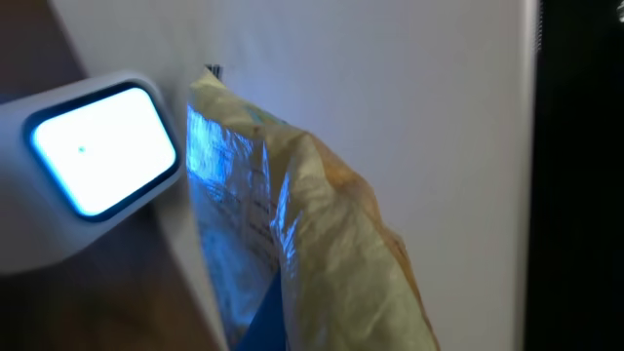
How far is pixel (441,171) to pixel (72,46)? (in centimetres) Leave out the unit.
33.9
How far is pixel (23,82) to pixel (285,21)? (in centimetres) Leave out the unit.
19.4
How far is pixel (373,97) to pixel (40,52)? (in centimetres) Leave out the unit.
26.2
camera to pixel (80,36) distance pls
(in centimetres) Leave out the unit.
26.6
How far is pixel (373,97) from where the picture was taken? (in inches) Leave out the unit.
10.3
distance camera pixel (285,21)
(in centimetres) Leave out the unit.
24.0
